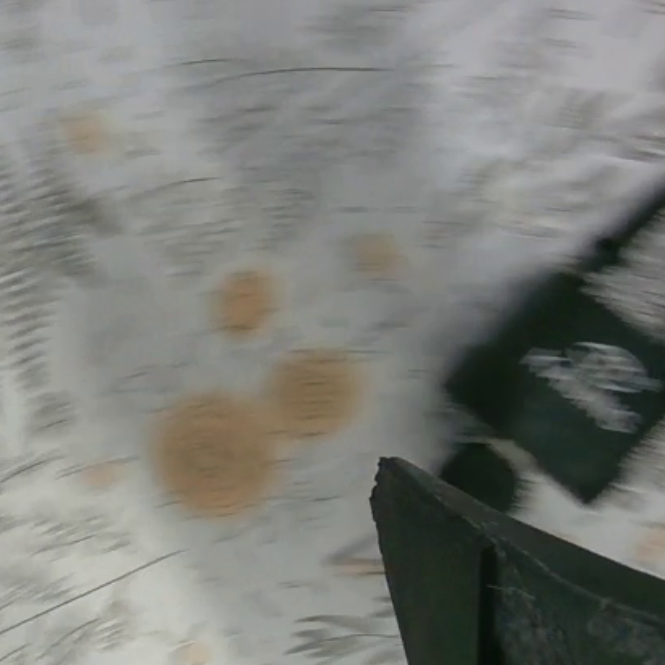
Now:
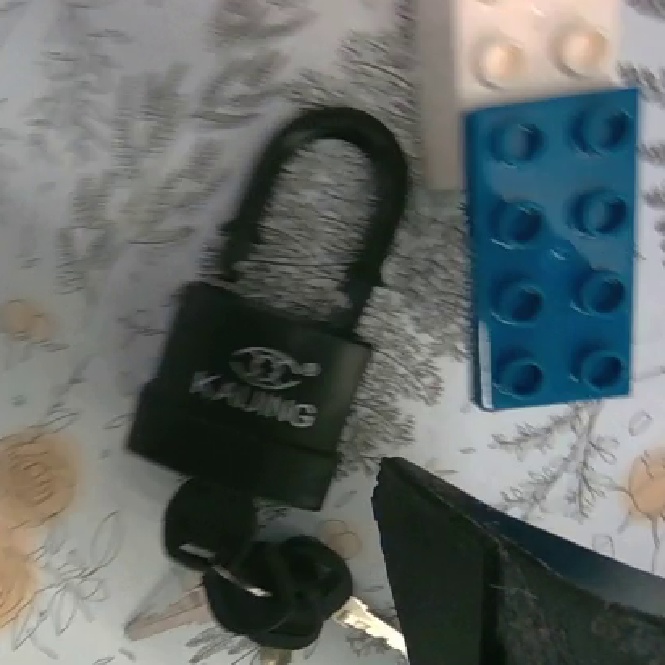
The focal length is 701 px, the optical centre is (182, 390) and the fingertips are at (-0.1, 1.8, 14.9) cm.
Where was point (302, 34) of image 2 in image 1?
out of view
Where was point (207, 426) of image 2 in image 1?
[516, 397]
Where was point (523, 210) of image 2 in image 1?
out of view
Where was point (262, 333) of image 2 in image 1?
[608, 335]
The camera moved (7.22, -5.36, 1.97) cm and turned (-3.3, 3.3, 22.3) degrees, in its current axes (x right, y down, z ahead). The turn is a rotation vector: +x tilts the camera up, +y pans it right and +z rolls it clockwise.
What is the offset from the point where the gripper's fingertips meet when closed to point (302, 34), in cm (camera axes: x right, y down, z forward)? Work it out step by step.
Match in image 1: out of view, so can't triangulate
Estimated depth ≈ 17.9 cm
Right of the camera = (x − centre x) × depth / focal length = (302 − 182) × 17.9 / 701 = 3.1 cm
Down from the camera = (y − centre y) × depth / focal length = (34 − 390) × 17.9 / 701 = -9.1 cm
From the fingertips = (right, down, depth) − fingertips = (3.1, -9.1, 17.9) − (-0.1, 1.8, 14.9) = (3.2, -10.9, 3.0) cm
Between the fingers? no
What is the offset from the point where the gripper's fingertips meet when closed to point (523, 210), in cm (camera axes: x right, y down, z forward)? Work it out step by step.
Match in image 1: out of view, so can't triangulate
Estimated depth ≈ 13.9 cm
Right of the camera = (x − centre x) × depth / focal length = (523 − 182) × 13.9 / 701 = 6.8 cm
Down from the camera = (y − centre y) × depth / focal length = (210 − 390) × 13.9 / 701 = -3.6 cm
From the fingertips = (right, down, depth) − fingertips = (6.8, -3.6, 13.9) − (-0.1, 1.8, 14.9) = (6.9, -5.4, -1.0) cm
Between the fingers? no
